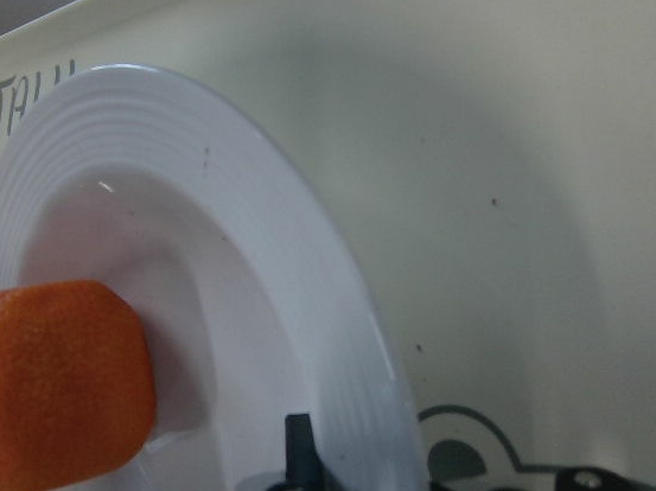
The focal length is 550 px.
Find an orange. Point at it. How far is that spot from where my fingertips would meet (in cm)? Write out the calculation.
Where the fingertips would meet: at (319, 450), depth: about 16.0 cm
Orange: at (43, 372), depth: about 16.7 cm
Ahead = object depth - fingertip depth = 16.7 - 16.0 = 0.7 cm
Right of the fingertips: about -8.3 cm
Down from the fingertips: about -2.1 cm
Distance = sqrt(ahead^2 + right^2 + down^2) = sqrt(0.7^2 + (-8.3)^2 + (-2.1)^2) = 8.6 cm
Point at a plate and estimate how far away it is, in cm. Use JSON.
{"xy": [135, 183], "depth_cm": 16.2}
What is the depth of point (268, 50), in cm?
19.4
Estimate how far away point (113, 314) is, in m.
0.190
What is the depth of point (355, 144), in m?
0.174
